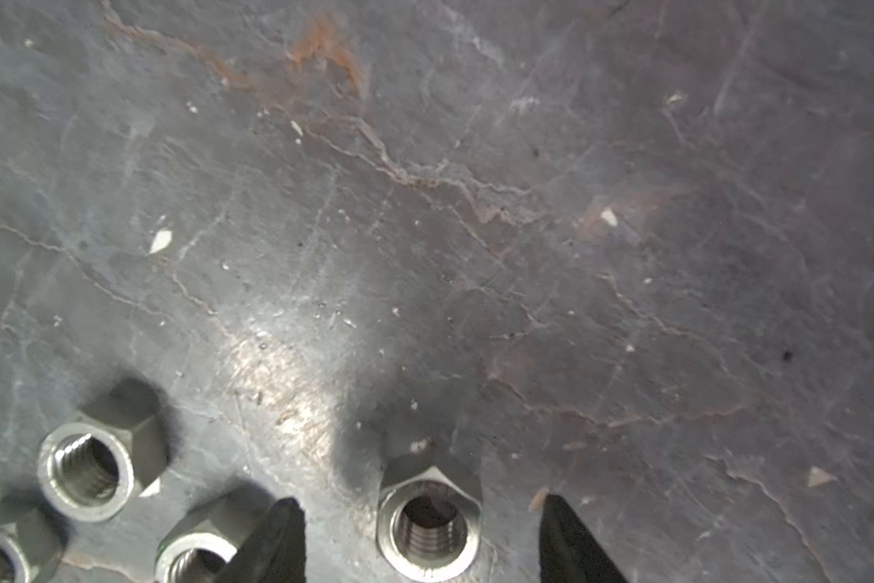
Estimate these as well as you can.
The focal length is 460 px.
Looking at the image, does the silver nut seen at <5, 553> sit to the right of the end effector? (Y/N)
N
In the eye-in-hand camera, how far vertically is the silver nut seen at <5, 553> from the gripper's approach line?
1.1 inches down
